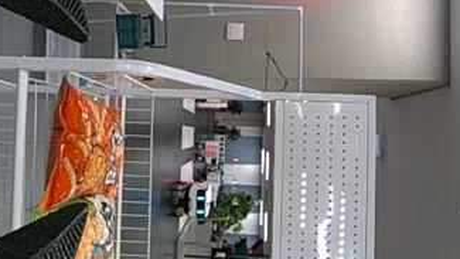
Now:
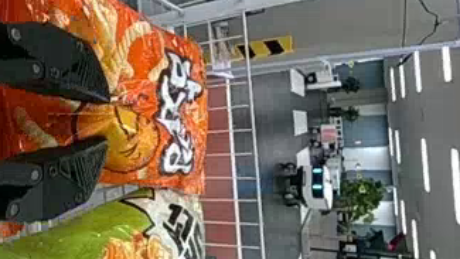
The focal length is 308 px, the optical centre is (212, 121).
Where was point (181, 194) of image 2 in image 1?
[106, 196]
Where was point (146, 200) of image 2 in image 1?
[91, 198]
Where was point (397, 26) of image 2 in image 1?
[264, 76]
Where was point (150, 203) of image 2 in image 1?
[94, 199]
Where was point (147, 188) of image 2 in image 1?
[91, 192]
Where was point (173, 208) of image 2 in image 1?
[102, 204]
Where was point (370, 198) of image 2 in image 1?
[240, 210]
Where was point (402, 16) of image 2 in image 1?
[269, 69]
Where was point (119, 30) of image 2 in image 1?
[98, 121]
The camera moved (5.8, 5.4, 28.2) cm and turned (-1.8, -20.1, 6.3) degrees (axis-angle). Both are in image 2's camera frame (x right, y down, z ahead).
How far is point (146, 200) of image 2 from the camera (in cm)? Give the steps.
Match in image 1: (91, 198)
Lens distortion: small
Without the rotation = (91, 198) rotated by (1.8, 20.1, -6.3) degrees = (213, 189)
Shift in x = 213 − 146 = 67 px
Pixels from centre = 213 − 212 = 1 px
Depth = (focal length × move right − pixels from centre × move ahead) / shift = (308 × 5.8 − 1 × 28.2) / 67 = (1786.4 − 28.2) / 67 = 1758.2 / 67 = 26.2 cm
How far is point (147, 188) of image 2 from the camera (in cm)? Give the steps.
Match in image 1: (91, 192)
Lens distortion: small
Without the rotation = (91, 192) rotated by (1.8, 20.1, -6.3) degrees = (212, 184)
Shift in x = 212 − 147 = 65 px
Pixels from centre = 212 − 212 = 0 px
Depth = (focal length × move right − pixels from centre × move ahead) / shift = (308 × 5.8 − 0 × 28.2) / 65 = (1786.4 − 0) / 65 = 1786.4 / 65 = 27.5 cm
